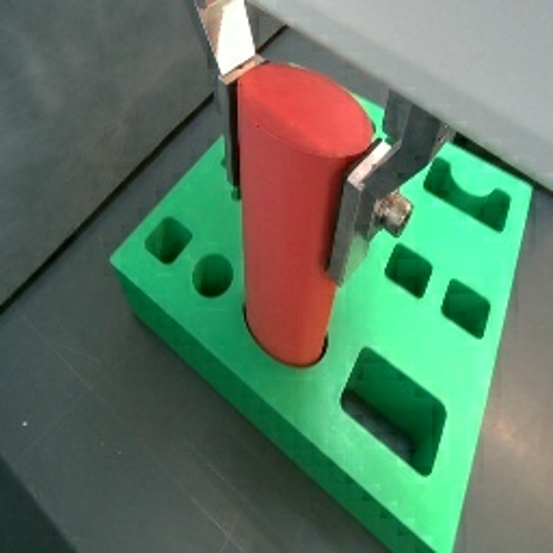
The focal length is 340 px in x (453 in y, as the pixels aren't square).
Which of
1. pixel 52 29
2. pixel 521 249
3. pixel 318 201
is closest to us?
pixel 318 201

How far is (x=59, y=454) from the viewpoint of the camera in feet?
0.707

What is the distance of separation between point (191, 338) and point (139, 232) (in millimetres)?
74

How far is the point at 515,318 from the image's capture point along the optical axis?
27.1 cm

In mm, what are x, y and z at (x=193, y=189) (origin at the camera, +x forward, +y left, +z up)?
(256, 58, 51)

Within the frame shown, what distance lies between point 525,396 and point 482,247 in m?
0.087

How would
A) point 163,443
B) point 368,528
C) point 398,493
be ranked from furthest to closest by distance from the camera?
point 163,443 → point 368,528 → point 398,493

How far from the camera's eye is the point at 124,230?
0.301 meters

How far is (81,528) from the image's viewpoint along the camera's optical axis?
19.8 cm

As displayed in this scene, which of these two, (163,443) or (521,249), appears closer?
(163,443)

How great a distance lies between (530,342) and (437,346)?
4.65 inches

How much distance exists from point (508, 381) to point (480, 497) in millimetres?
73

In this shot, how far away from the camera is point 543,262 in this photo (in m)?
0.298

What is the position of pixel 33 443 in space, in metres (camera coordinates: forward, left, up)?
(0.218, 0.154, -0.081)

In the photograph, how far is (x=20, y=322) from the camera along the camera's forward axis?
10.13 inches

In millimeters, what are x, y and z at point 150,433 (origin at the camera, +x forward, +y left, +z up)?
(223, 80, -77)

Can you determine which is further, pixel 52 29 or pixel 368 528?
pixel 52 29

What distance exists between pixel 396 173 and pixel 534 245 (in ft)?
0.931

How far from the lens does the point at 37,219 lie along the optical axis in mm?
275

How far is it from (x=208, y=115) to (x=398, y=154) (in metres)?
0.312

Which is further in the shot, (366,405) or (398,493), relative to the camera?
(366,405)

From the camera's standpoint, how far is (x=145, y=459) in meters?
0.216

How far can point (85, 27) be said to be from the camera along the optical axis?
0.298 metres
